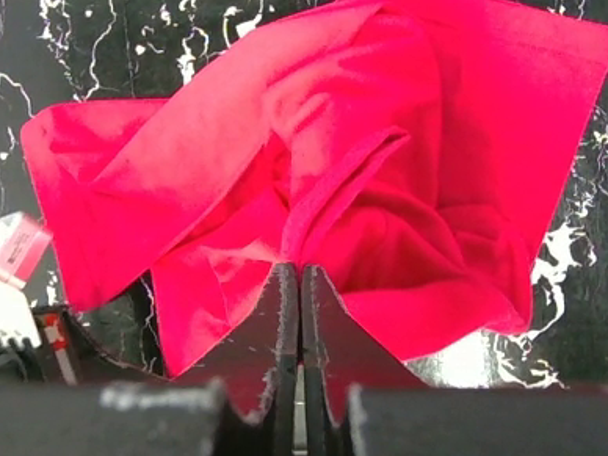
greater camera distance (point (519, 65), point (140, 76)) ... point (140, 76)
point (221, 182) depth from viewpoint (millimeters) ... 384
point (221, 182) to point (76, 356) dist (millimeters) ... 134
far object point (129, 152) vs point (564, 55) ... point (129, 152)
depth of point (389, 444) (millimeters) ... 33
